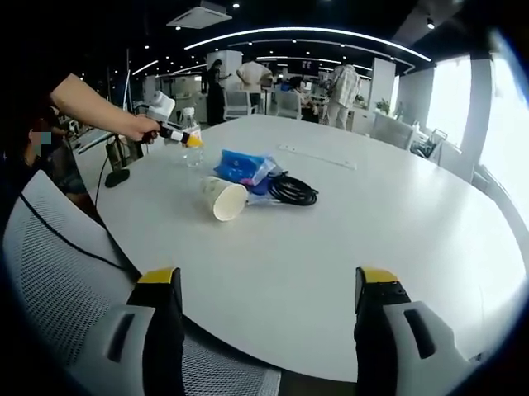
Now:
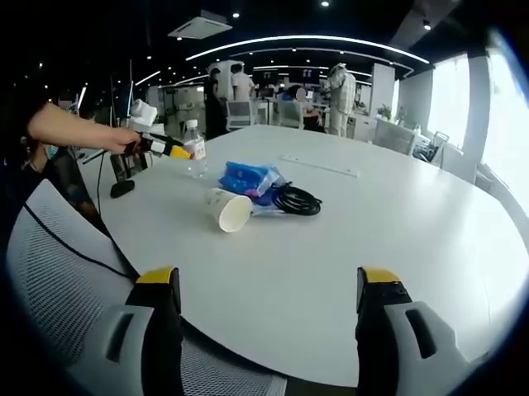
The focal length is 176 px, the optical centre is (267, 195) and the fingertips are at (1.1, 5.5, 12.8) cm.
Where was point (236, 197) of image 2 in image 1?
[231, 186]
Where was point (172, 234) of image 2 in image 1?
[167, 224]
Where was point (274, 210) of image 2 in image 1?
[270, 200]
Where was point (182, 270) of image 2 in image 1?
[182, 268]
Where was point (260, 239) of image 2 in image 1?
[256, 229]
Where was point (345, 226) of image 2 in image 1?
[341, 218]
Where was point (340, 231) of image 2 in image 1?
[336, 223]
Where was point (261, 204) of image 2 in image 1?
[257, 193]
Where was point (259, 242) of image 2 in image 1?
[254, 232]
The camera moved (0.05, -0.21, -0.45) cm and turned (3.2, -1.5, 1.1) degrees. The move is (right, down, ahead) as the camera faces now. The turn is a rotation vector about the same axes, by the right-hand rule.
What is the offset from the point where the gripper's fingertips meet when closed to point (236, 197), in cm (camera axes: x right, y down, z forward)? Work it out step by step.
Match in image 1: (231, 186)
Lens distortion: small
With the camera's turn undone = (231, 186) rotated by (-3.2, 1.5, -1.1) degrees = (236, 197)
Shift in x = 236 − 236 = 0 px, too small to triangulate
Depth by eye ≈ 30.8 cm
Right of the camera = (x − centre x) × depth ÷ focal length = (236 − 267) × 30.8 ÷ 176 = -5.4 cm
Down from the camera = (y − centre y) × depth ÷ focal length = (197 − 195) × 30.8 ÷ 176 = 0.4 cm
From the fingertips = (right, down, depth) − fingertips = (-5.4, 0.4, 30.8) − (1.1, 5.5, 12.8) = (-6.5, -5.1, 18.0) cm
Between the fingers? no
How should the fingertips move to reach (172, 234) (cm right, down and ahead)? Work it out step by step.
Match in image 1: (167, 224)
Lens distortion: too large to triangulate
Depth by eye ≈ 30.7 cm
Right of the camera ≈ -18.9 cm
Down from the camera ≈ 7.8 cm
From the fingertips = (right, down, depth) − fingertips = (-18.9, 7.8, 30.7) − (1.1, 5.5, 12.8) = (-20.0, 2.3, 17.9) cm
Between the fingers? no
